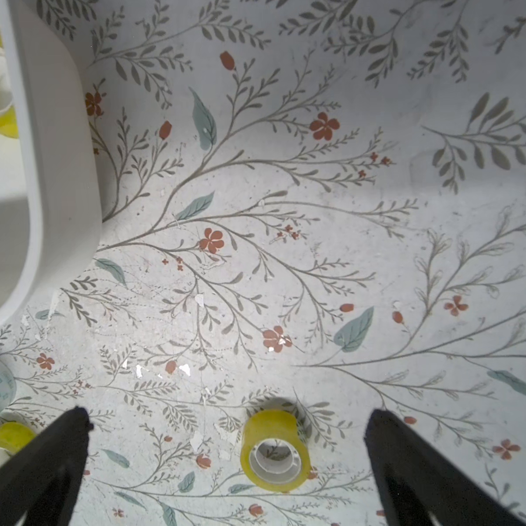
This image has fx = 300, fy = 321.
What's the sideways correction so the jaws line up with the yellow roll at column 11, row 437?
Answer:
7.2 inches left
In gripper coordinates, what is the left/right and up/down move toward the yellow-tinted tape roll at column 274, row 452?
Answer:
1.2 inches right and 5.3 inches down
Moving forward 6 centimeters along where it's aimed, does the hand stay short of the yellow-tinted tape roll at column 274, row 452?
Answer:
Yes
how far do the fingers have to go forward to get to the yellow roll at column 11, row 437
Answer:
Approx. 3.6 inches
